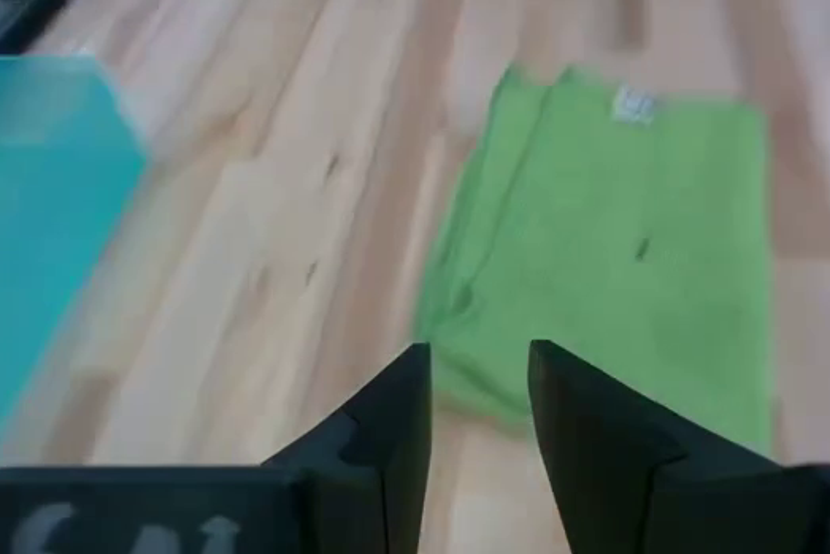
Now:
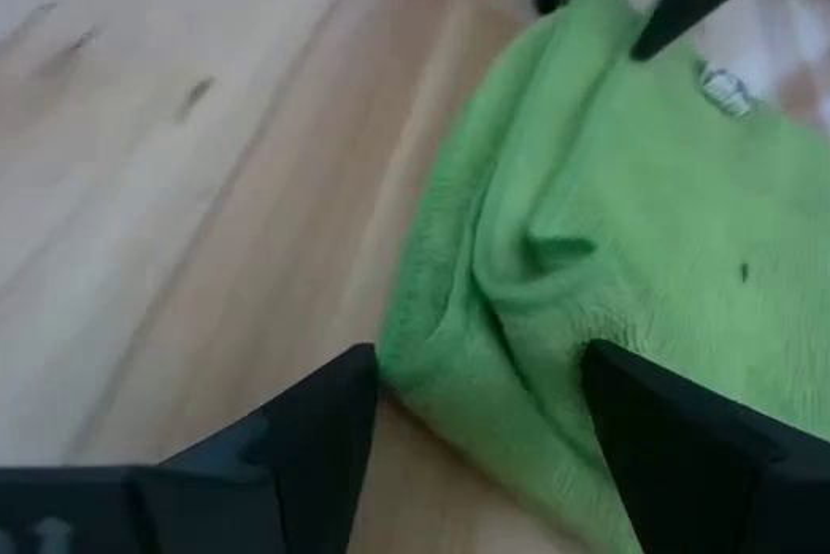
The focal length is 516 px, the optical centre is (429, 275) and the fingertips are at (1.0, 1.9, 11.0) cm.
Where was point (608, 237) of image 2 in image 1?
[524, 269]
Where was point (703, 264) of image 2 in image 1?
[606, 255]
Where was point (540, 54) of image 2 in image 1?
[481, 164]
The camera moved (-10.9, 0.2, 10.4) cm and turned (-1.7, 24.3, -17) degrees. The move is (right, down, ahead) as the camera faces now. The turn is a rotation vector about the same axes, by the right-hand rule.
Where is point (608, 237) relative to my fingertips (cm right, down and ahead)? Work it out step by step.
Match in image 1: (524, 269)
Lens distortion: small
Without the rotation = (524, 269) rotated by (1.7, -24.3, 17) degrees = (305, 249)
Disparity in x = 305 - 608 = -303 px
Pixels from centre = 305 - 429 = -124 px
Depth = (focal length * move right - pixels from centre * move ahead) / disparity = (516 * (-10.9) - (-124) * 10.4) / (-303) = (-5624.4 - (-1289.6)) / (-303) = -4334.8 / (-303) = 14.3 cm
Right of the camera = (x - centre x) * depth / focal length = (608 - 429) * 14.3 / 516 = 5.0 cm
Down from the camera = (y - centre y) * depth / focal length = (237 - 275) * 14.3 / 516 = -1.1 cm
Offset = (right, down, depth) - fingertips = (5.0, -1.1, 14.3) - (1.0, 1.9, 11.0) = (4.0, -3.0, 3.3) cm
If I closed now, would that point be between the fingertips? no
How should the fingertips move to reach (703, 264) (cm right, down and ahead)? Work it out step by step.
Match in image 1: (606, 255)
Lens distortion: small
Without the rotation = (606, 255) rotated by (1.7, -24.3, 17) degrees = (384, 259)
Disparity in x = 384 - 703 = -319 px
Pixels from centre = 384 - 429 = -45 px
Depth = (focal length * move right - pixels from centre * move ahead) / disparity = (516 * (-10.9) - (-45) * 10.4) / (-319) = (-5624.4 - (-468)) / (-319) = -5156.4 / (-319) = 16.2 cm
Right of the camera = (x - centre x) * depth / focal length = (703 - 429) * 16.2 / 516 = 8.6 cm
Down from the camera = (y - centre y) * depth / focal length = (264 - 275) * 16.2 / 516 = -0.3 cm
Offset = (right, down, depth) - fingertips = (8.6, -0.3, 16.2) - (1.0, 1.9, 11.0) = (7.6, -2.2, 5.2) cm
If I closed now, would that point be between the fingertips? no
